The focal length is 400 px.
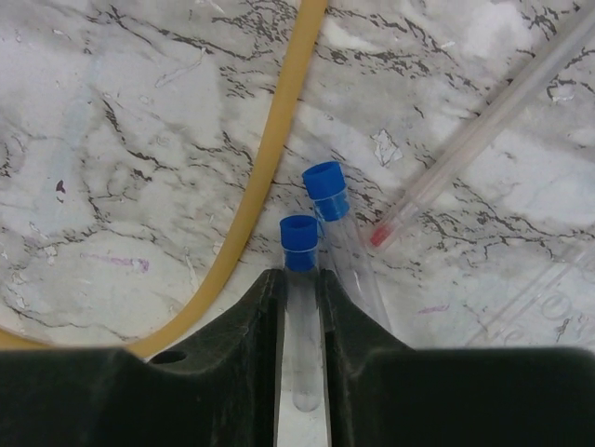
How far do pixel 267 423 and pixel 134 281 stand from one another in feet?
0.287

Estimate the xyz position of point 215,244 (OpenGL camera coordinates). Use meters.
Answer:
(-0.030, -0.008, -0.150)

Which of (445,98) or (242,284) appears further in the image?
(242,284)

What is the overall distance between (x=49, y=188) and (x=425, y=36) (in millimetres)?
136

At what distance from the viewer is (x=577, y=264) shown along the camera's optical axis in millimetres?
140

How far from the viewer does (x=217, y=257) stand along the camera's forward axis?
14.9 cm

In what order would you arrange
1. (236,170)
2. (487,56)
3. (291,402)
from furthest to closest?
(291,402) → (236,170) → (487,56)

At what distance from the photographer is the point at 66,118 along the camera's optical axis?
13.7 cm

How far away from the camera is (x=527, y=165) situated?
5.06 inches

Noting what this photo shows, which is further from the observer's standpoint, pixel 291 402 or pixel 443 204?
pixel 291 402

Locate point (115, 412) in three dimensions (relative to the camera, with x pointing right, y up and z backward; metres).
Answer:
(-0.015, -0.016, -0.034)

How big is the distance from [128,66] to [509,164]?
0.126m

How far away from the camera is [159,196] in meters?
0.144

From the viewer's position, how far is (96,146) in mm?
140

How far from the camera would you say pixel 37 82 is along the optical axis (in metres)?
0.133

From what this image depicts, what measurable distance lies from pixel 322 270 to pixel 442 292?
0.158ft

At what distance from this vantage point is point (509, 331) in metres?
0.153
